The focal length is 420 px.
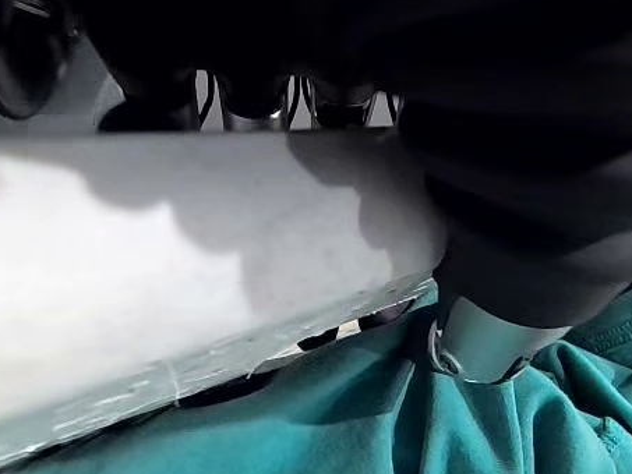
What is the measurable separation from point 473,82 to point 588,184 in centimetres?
1.9

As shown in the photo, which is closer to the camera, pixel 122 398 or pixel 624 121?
pixel 624 121

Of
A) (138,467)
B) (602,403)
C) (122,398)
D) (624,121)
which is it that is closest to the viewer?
(624,121)

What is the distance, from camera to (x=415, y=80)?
55 mm

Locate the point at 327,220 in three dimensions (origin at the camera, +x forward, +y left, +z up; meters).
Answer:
(0.067, -0.002, 0.002)

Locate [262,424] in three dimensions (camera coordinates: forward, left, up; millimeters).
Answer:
(91, 12, -41)

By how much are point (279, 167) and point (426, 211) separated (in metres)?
0.03

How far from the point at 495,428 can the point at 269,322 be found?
0.227ft

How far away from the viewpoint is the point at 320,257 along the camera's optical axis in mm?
66

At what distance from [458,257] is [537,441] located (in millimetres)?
70

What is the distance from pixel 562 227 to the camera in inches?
2.24

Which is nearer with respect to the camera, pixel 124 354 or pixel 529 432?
pixel 124 354

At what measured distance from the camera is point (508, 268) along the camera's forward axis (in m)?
0.07

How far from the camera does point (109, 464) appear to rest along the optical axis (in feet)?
0.28

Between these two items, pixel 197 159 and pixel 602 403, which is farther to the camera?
pixel 602 403

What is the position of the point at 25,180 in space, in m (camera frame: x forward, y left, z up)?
(0.051, 0.033, 0.006)

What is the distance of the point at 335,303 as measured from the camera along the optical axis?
0.07 m

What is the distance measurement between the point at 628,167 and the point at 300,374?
0.251ft

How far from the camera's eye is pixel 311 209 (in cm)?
6.6

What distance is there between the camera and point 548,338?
76 mm

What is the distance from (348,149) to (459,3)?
3.0 centimetres

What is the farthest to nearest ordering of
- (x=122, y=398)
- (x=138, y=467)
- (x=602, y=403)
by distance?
(x=602, y=403), (x=138, y=467), (x=122, y=398)

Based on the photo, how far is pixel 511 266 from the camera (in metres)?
0.07
